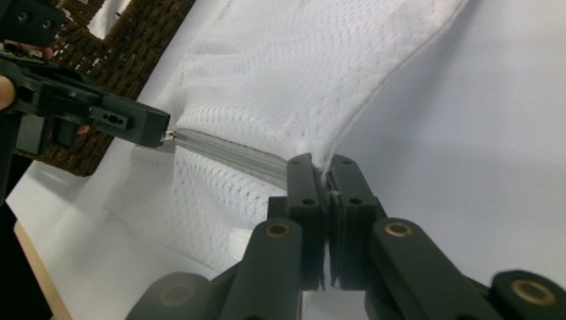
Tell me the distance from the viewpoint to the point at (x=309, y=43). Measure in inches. Roughly 9.0 inches.
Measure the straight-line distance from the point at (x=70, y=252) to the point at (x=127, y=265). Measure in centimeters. Roughly 11.7 centimeters.
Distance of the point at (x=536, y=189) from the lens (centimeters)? Roughly 11.0 centimeters.
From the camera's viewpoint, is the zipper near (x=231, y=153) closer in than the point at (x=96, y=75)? Yes.
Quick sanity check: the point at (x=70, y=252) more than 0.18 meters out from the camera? Yes.
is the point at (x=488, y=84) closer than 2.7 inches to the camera No.
